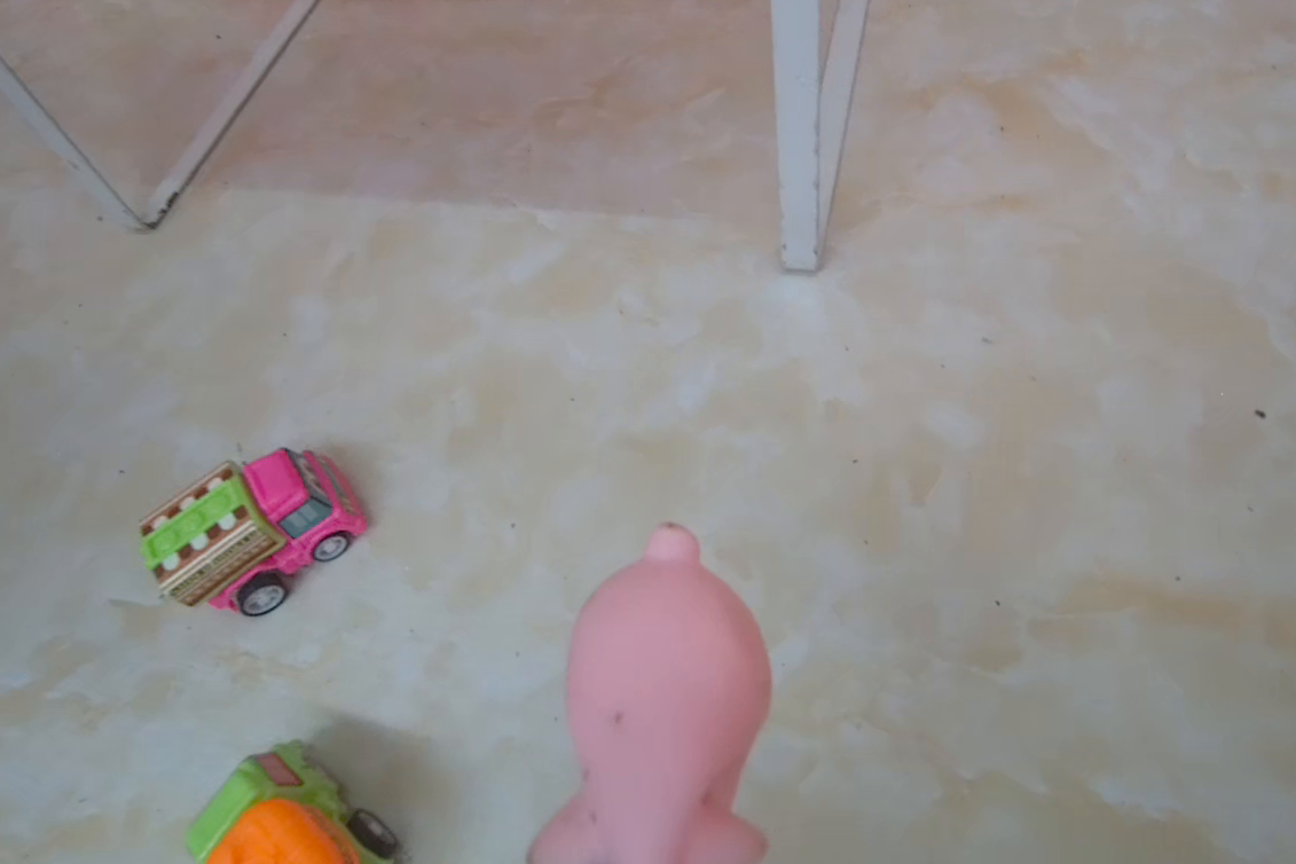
Prompt: To guide a person at the camera from the pink truck seen at (271, 516) to the pink pig seen at (668, 674), do I say go left or right?
A: right
B: left
Response: A

Prompt: Suppose someone insists the pink truck seen at (271, 516) is not farther from the camera than the pink pig seen at (668, 674). Are they right or wrong?
A: wrong
B: right
Response: A

